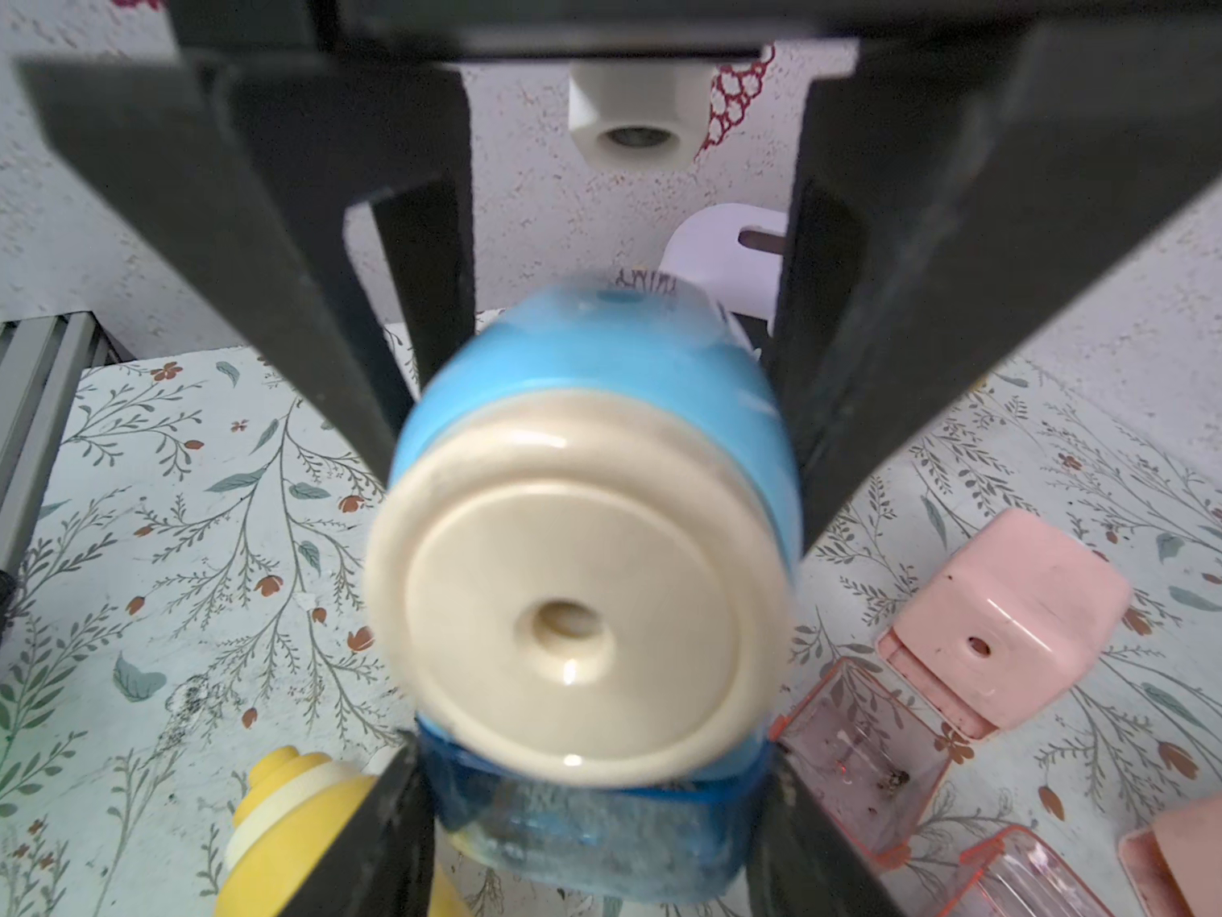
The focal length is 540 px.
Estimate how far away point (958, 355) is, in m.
0.056
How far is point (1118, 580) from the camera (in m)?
0.212
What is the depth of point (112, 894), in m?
0.183
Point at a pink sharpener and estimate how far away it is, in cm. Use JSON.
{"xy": [1001, 632], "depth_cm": 20.1}
